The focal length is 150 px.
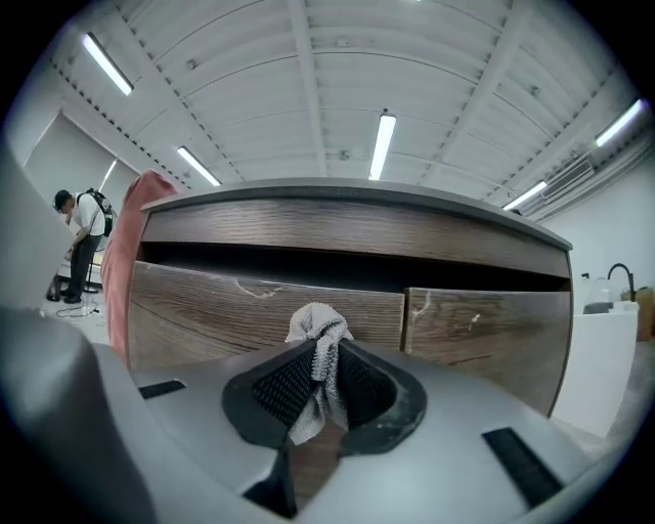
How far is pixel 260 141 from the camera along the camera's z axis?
2.00m

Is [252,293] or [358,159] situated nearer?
[252,293]

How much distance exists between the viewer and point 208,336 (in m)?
0.11

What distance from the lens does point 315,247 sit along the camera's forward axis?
12.4 centimetres

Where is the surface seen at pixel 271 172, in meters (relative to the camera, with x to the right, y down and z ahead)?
(-1.155, -1.821, 2.741)

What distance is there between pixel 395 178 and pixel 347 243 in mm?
3232

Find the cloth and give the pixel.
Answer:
(318, 334)

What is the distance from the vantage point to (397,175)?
2532mm

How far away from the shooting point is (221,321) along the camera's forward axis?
0.12 m

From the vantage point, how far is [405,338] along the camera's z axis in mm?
107

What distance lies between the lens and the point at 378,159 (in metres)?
1.87

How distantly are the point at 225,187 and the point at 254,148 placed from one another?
2.99 meters

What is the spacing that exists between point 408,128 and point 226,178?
3.44 meters

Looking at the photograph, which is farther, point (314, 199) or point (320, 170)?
point (320, 170)

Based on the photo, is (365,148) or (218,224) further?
(365,148)

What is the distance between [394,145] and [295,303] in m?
2.77

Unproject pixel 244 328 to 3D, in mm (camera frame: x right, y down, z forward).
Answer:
(-71, 55, 114)

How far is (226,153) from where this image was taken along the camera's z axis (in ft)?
7.08
